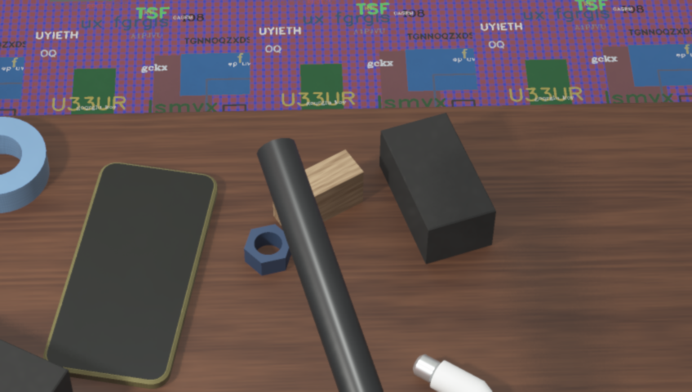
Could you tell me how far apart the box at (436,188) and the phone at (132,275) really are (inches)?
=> About 7.4 in apart.
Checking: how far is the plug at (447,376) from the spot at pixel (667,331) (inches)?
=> approx 5.5 in
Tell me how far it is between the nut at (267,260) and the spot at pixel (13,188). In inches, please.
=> Best guess: 6.4 in.
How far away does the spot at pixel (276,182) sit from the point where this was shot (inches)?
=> About 39.4 in from the camera.
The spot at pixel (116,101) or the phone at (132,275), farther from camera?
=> My answer is the spot at pixel (116,101).
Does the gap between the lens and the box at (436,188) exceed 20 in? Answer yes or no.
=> yes
